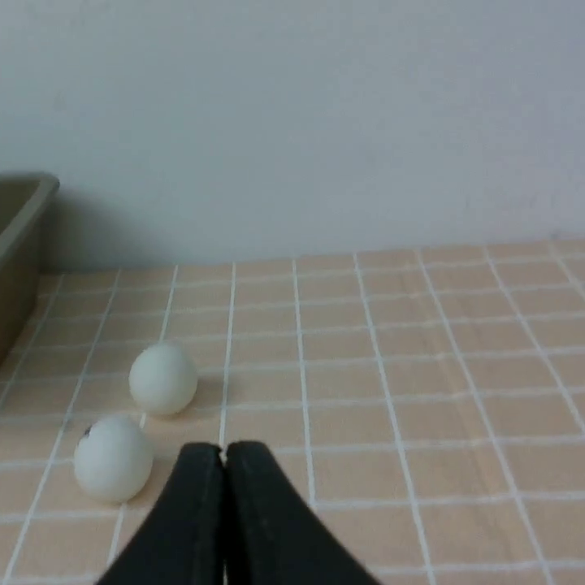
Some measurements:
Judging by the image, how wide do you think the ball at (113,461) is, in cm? 4.0 centimeters.
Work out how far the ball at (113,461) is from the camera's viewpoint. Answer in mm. 360 millimeters.
